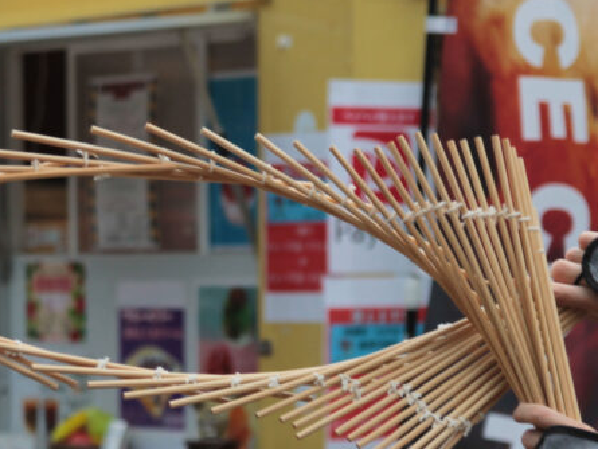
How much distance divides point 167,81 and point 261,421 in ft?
3.89

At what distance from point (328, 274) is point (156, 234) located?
854 millimetres

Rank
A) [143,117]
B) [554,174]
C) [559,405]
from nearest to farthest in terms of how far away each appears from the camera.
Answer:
[559,405] → [554,174] → [143,117]

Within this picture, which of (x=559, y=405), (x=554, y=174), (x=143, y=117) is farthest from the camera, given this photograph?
(x=143, y=117)

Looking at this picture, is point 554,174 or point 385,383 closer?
point 385,383

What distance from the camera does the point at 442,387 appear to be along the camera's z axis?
2.63 meters

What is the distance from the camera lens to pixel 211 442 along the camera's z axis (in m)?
5.66

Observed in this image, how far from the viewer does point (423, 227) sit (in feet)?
8.69

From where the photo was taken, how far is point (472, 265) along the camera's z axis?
8.55 ft

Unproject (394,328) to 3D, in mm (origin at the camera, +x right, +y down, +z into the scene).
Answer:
(248, 271, 5456)

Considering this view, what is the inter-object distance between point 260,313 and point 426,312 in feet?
2.63

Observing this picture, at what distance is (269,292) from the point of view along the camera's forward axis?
5.59 m

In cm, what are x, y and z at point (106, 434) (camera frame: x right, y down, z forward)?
(-56, 61, 609)

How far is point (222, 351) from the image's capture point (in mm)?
5881

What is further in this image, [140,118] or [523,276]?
[140,118]

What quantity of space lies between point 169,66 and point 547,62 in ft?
5.10

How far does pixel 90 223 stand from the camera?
250 inches

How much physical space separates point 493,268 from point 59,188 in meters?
4.04

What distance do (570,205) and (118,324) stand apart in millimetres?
1781

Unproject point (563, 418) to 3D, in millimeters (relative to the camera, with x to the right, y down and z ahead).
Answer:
(310, 228, 2469)

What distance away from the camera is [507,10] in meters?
4.95

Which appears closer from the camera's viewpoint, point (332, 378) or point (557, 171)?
point (332, 378)

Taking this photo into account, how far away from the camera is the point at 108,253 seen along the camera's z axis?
20.6 ft
